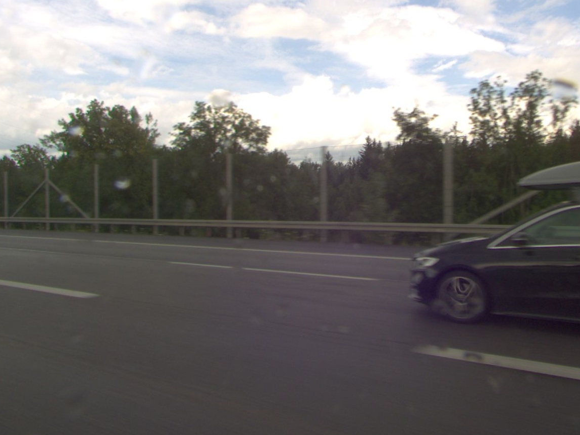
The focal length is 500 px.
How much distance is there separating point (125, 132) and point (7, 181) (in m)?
33.6

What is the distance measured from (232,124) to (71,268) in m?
45.2

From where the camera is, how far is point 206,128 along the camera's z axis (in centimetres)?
5793

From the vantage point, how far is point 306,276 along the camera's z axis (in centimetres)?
1026

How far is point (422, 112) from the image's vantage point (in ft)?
145

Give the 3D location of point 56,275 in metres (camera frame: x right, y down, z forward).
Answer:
(-4.94, 1.17, 11.22)

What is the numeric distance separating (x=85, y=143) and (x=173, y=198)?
22.6 meters

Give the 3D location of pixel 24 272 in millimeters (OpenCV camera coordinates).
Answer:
(-5953, 1174, 11927)

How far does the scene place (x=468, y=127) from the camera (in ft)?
176

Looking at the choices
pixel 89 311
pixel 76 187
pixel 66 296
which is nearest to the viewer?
pixel 89 311

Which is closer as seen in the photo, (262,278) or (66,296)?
(66,296)

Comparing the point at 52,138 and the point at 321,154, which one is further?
the point at 52,138

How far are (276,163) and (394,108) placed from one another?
18997 mm

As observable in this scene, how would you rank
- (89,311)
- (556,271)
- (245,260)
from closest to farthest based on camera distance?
(556,271) < (89,311) < (245,260)

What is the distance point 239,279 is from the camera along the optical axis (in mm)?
10176

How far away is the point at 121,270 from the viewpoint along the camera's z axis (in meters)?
11.9

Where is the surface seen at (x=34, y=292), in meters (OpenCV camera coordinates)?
(-4.39, 1.23, 9.12)

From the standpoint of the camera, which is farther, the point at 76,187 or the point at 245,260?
the point at 76,187

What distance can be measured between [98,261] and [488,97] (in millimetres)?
49101

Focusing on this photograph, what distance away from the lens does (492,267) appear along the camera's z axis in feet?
19.0

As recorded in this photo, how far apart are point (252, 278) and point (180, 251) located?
700cm

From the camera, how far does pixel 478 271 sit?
239 inches

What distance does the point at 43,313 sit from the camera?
7383 mm
